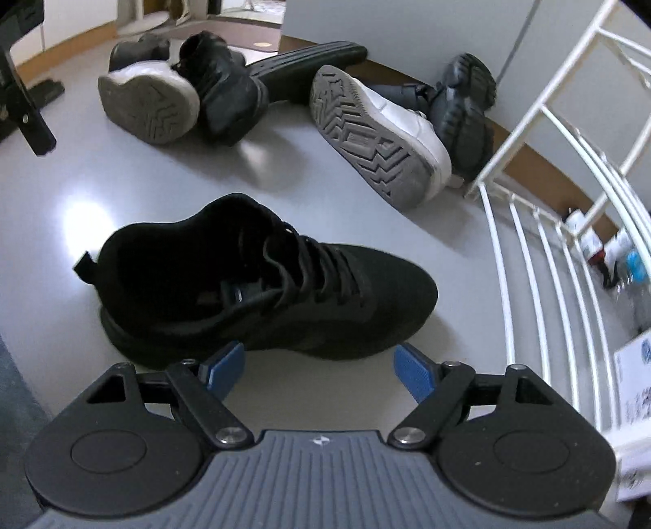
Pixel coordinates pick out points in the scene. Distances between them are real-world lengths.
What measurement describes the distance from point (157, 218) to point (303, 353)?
8.68 inches

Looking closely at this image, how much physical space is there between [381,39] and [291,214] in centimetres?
45.5

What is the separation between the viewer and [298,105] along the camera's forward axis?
1.663 ft

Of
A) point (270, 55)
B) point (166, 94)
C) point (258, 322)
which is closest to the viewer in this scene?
point (258, 322)

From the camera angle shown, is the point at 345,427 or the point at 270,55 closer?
the point at 345,427

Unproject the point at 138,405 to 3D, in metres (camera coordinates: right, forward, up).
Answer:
(-0.047, 0.061, -0.033)

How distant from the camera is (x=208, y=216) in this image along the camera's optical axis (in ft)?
0.619

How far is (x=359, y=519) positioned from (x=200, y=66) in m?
0.467

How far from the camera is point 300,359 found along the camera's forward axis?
0.834 ft

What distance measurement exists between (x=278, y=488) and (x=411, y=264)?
24.8 cm

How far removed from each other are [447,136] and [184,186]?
14.94 inches

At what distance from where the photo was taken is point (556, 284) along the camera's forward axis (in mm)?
342

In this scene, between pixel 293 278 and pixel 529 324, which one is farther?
pixel 529 324

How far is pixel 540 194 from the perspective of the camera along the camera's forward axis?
1.792ft

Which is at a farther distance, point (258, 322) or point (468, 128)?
point (468, 128)

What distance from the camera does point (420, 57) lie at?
46.3 cm

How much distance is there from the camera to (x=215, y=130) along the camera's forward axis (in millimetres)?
326

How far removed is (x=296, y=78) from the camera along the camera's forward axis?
438 mm

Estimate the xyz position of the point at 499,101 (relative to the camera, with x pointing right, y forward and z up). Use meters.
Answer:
(0.351, 0.449, 0.348)

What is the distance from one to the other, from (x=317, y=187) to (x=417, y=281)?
19.6 cm

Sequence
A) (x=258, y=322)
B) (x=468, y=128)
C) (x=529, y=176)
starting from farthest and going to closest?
(x=529, y=176) > (x=468, y=128) > (x=258, y=322)

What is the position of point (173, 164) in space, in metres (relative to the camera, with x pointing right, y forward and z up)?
(-0.203, 0.354, 0.152)

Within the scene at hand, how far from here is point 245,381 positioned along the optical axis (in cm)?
23.3
